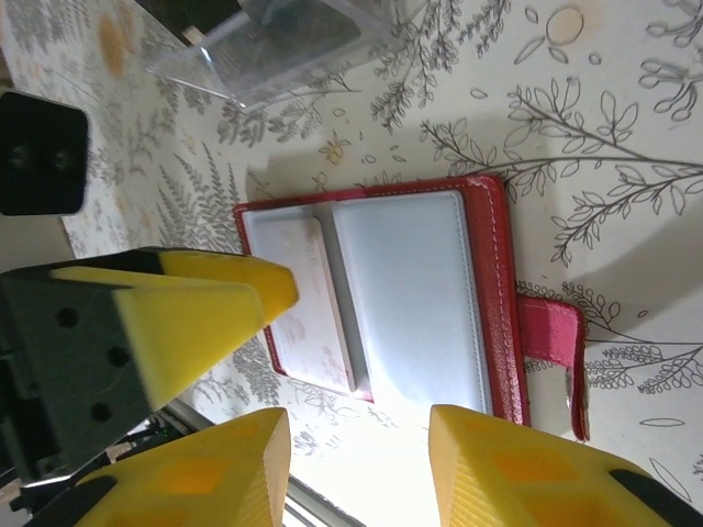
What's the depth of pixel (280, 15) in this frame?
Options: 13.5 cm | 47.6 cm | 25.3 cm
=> 13.5 cm
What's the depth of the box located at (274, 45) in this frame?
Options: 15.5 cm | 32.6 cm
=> 15.5 cm
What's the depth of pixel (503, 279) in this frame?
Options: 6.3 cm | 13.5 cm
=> 13.5 cm
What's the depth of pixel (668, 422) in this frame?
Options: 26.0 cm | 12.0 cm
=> 12.0 cm
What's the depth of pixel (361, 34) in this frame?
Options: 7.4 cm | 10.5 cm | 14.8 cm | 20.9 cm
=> 14.8 cm
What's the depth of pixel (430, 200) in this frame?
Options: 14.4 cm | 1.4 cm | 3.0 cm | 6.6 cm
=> 14.4 cm
